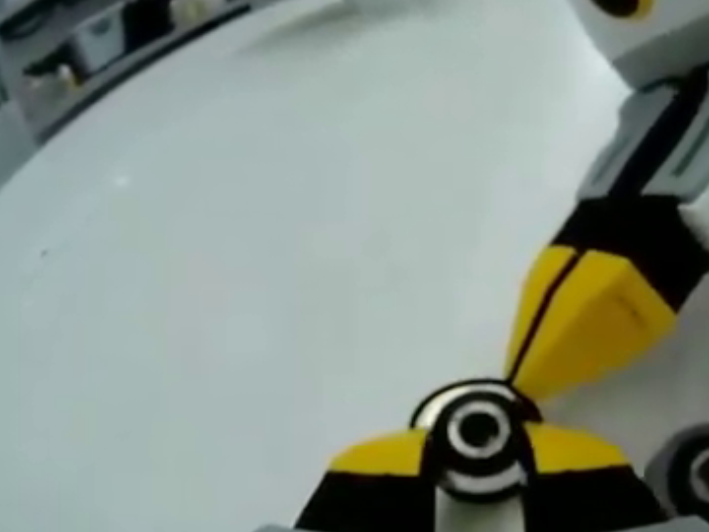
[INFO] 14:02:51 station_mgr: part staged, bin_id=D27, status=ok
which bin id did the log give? D27
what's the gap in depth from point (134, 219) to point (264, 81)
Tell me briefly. Close to 15.1 centimetres.
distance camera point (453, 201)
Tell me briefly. 22.9 centimetres, roughly.
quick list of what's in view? A white tabletop, black and yellow gripper fingers, a round ringed part, part of another round part at the right edge, and blurry shelf clutter in the background.
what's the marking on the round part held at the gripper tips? It has concentric black and white or silver rings around a dark center.
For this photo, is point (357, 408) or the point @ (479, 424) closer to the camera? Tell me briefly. The point @ (479, 424) is closer to the camera.
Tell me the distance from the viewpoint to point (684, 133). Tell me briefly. 9.4 centimetres from the camera.
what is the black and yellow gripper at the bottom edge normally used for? Grasping and holding objects
